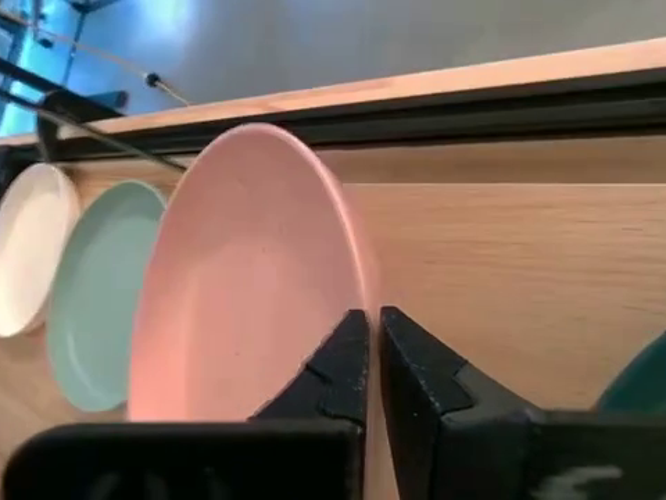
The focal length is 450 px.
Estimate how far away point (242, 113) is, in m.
0.32
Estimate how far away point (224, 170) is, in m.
0.18
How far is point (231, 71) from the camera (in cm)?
187.8
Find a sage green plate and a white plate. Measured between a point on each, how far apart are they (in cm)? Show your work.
Sage green plate: pixel (96, 286), depth ~ 41.0 cm
White plate: pixel (38, 213), depth ~ 51.5 cm
Offset across the image ~ 14.4 cm
Depth offset = 51.5 - 41.0 = 10.5 cm
Distance = sqrt(offset across the image**2 + depth offset**2) = sqrt(14.4**2 + 10.5**2) = 17.8 cm
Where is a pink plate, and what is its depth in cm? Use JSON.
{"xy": [260, 272], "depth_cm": 18.0}
